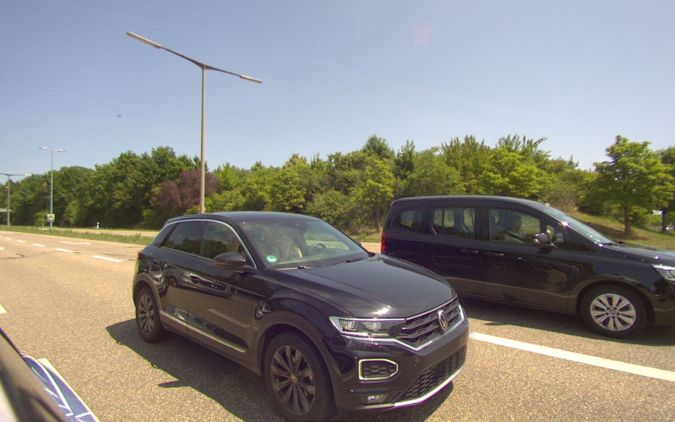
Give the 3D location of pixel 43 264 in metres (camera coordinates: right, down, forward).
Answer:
(-9.58, 1.78, 11.64)

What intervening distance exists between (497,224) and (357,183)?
1118 inches

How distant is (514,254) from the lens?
16.2 ft

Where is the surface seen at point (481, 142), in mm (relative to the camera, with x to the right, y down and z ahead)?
(13715, -6017, 32288)

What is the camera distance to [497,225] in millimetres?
6197

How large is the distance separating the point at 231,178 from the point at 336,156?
63.7 feet

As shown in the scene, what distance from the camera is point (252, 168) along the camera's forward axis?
5868cm

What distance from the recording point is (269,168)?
49.6 m

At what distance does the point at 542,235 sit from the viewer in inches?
187

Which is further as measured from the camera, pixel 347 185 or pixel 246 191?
pixel 246 191

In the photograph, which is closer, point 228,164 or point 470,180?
point 470,180

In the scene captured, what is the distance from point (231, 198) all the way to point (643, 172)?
40.3 meters

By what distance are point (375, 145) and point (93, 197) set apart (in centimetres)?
5994

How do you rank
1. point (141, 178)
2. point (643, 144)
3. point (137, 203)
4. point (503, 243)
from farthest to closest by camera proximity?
point (137, 203)
point (141, 178)
point (643, 144)
point (503, 243)

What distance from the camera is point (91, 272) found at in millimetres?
9783

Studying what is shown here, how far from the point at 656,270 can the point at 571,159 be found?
42.9m

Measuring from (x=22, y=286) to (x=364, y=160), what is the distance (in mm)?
30569

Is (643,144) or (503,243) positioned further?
(643,144)

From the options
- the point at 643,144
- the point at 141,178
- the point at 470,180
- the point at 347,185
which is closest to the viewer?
the point at 643,144

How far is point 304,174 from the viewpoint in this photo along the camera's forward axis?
120 feet

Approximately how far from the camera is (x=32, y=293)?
702 centimetres

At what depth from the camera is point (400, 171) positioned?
31.2 meters

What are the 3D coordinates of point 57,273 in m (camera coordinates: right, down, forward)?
(-7.55, 1.70, 9.65)
